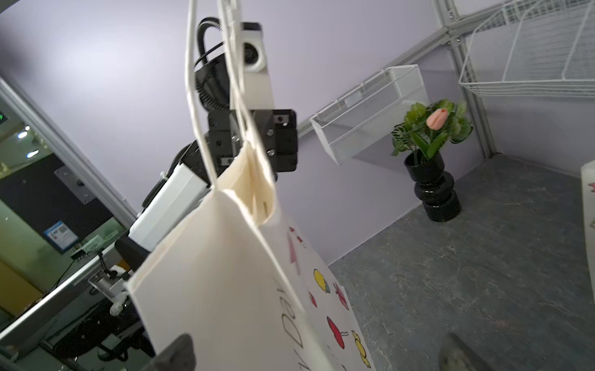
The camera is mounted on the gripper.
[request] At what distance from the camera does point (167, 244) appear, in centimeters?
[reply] It's about 12.2 centimeters away.
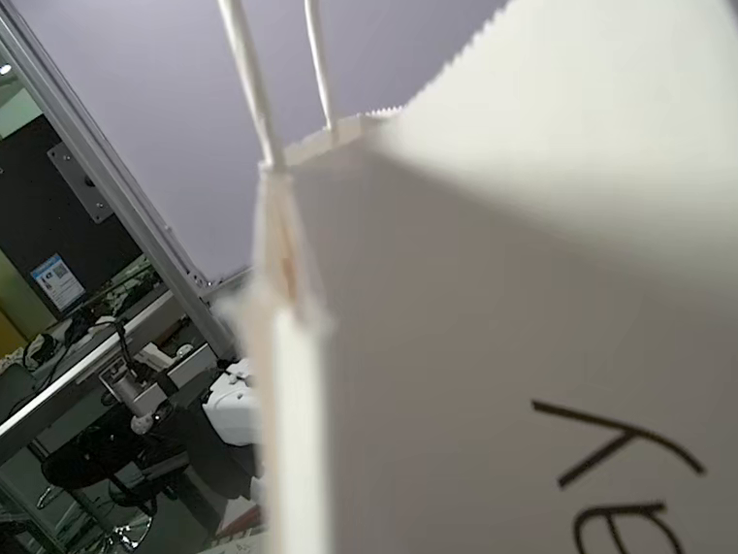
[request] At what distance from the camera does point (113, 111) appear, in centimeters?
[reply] It's about 78.6 centimeters away.
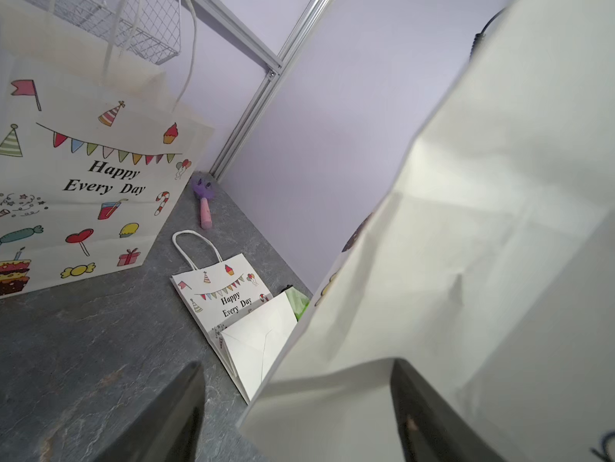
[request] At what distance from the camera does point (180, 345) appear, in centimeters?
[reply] It's about 39.5 centimeters away.
